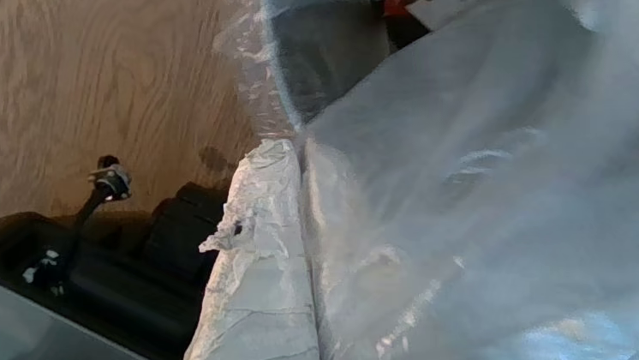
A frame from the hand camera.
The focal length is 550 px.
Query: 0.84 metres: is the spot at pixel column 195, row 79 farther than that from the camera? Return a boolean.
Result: False
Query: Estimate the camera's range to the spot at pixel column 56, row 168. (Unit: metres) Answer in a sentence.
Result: Measured from the camera, the spot at pixel column 56, row 168 is 0.612 metres away.
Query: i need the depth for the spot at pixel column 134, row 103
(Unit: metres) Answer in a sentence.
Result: The estimated depth of the spot at pixel column 134, row 103 from the camera is 0.557 metres.
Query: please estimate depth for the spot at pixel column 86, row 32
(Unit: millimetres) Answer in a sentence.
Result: The camera sees the spot at pixel column 86, row 32 at a depth of 534 millimetres.
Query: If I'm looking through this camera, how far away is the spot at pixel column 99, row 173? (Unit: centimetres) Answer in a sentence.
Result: The spot at pixel column 99, row 173 is at a depth of 44.5 centimetres.
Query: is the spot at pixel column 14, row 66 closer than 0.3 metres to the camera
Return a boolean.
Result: False
